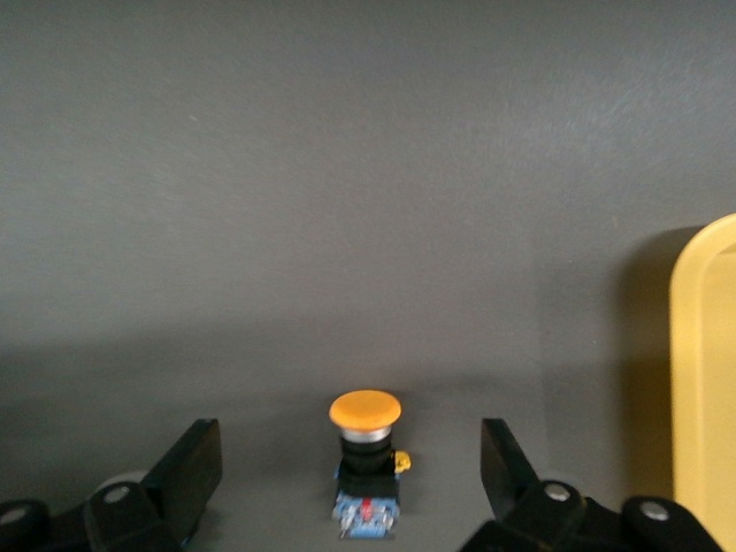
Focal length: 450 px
Looking at this photo, what's the depth of pixel [685, 474]?
Options: 708 mm | 403 mm | 1243 mm | 229 mm
229 mm
Pixel [489, 468] vs pixel [60, 21]: is the first one nearer the camera?
Options: No | Yes
Yes
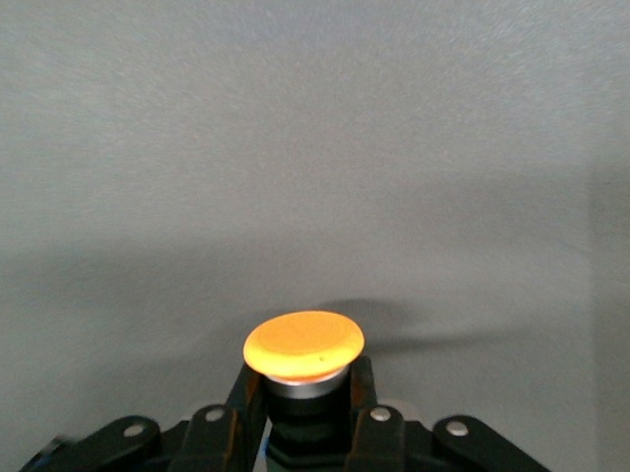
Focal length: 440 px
Looking at this photo, what's the depth of pixel [133, 72]?
Options: 70 mm | 109 mm | 45 mm | 170 mm
170 mm
Pixel [368, 240] vs pixel [271, 341]: is the first one nearer the camera?
Options: Yes | No
No
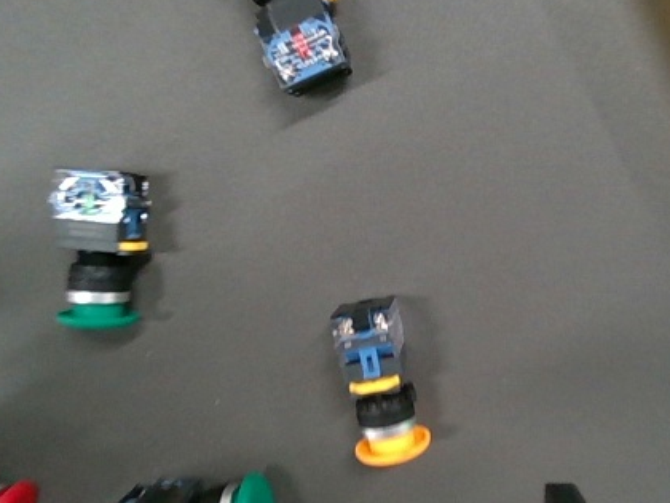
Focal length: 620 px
Looking at this photo, what's the depth of pixel [346, 438]?
Options: 547 mm | 337 mm | 887 mm | 208 mm
337 mm
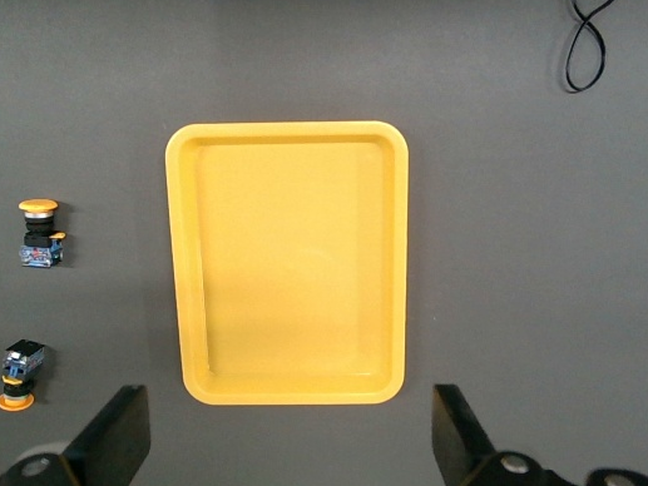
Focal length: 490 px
Looking at this photo, what's the depth of pixel [499, 378]?
Options: 1599 mm | 614 mm | 380 mm | 991 mm
614 mm
